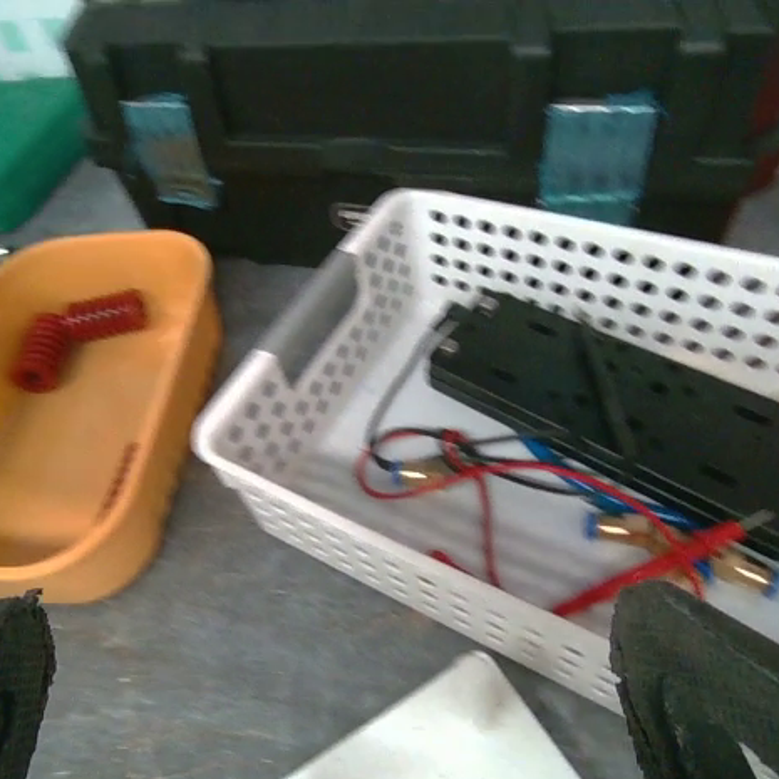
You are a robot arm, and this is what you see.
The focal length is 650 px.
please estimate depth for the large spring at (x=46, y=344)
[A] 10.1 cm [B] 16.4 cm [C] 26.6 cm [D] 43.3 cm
[D]
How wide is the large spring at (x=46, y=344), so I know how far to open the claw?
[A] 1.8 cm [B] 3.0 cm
[B]
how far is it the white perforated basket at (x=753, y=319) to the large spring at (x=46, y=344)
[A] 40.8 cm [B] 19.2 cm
[A]
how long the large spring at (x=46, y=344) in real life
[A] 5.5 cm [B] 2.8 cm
[A]
